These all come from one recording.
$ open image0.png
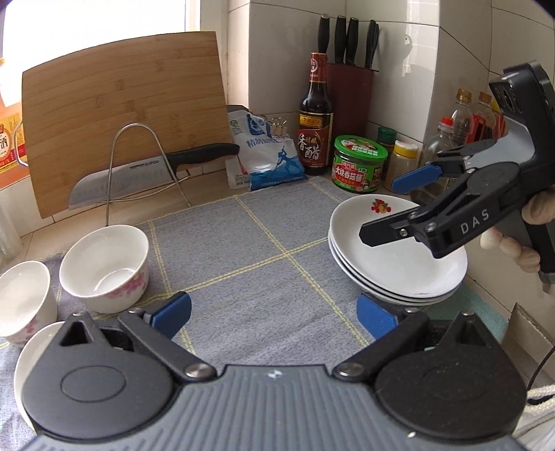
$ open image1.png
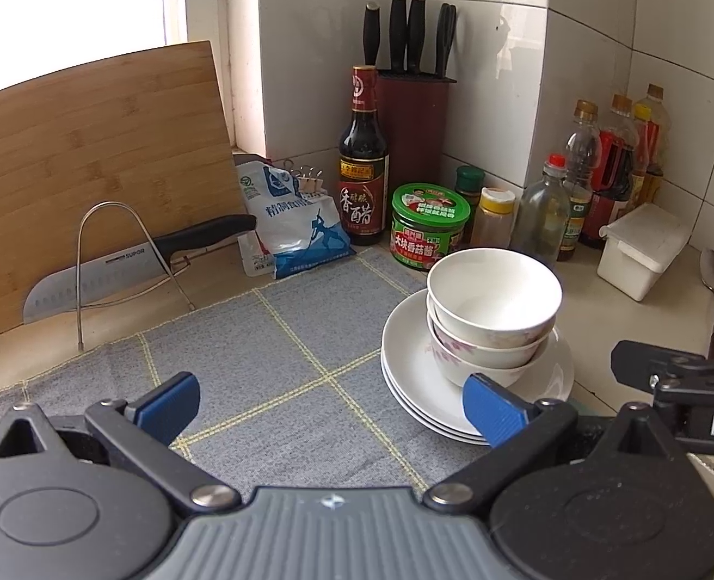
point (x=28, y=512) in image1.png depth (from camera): 38 millimeters
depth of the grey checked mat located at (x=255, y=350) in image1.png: 400 millimeters
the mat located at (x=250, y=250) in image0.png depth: 324 millimeters
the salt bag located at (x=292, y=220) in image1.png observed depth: 493 millimeters
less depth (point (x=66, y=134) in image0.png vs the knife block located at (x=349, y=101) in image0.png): Point (x=66, y=134) in image0.png
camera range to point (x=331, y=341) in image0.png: 225 millimeters
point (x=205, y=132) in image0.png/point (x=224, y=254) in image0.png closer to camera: Point (x=224, y=254) in image0.png
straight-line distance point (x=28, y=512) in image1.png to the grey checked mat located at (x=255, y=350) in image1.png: 366 millimeters
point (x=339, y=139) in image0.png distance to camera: 450 millimeters
